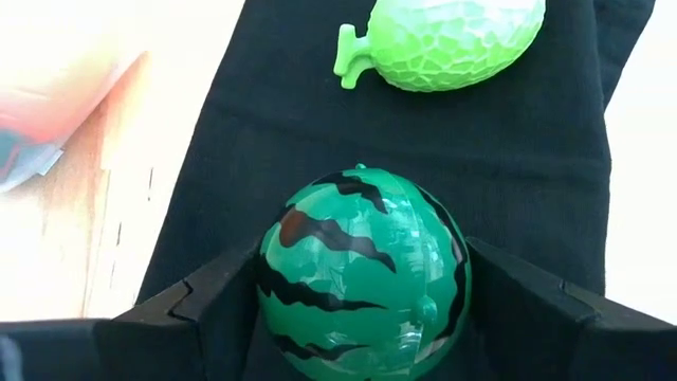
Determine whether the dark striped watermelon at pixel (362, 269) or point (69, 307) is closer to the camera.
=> the dark striped watermelon at pixel (362, 269)
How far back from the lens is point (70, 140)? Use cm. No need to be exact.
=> 14 centimetres
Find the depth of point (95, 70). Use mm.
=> 130 millimetres
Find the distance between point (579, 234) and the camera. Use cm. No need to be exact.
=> 13 centimetres
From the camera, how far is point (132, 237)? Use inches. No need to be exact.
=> 5 inches
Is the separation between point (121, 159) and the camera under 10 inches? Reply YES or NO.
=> YES
